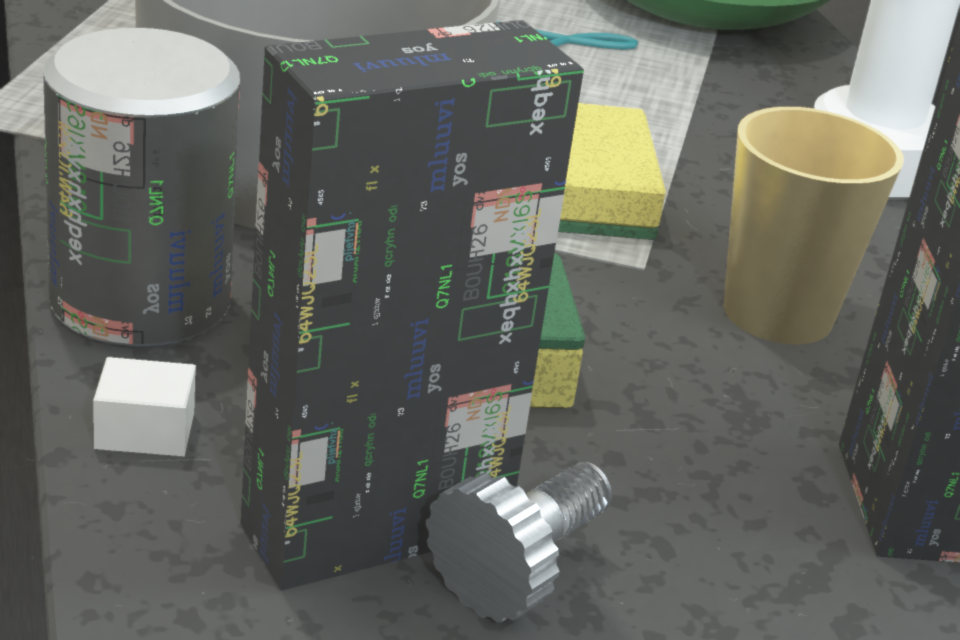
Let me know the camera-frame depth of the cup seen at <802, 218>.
694 millimeters
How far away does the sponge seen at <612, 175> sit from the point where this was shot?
790 millimeters
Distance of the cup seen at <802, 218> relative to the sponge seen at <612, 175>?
122 millimeters
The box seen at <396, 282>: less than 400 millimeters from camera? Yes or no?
No
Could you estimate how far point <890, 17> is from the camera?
831 millimeters
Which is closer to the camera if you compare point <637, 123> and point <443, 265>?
Point <443, 265>
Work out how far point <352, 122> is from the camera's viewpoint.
478 millimeters
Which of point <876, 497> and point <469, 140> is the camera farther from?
Point <876, 497>
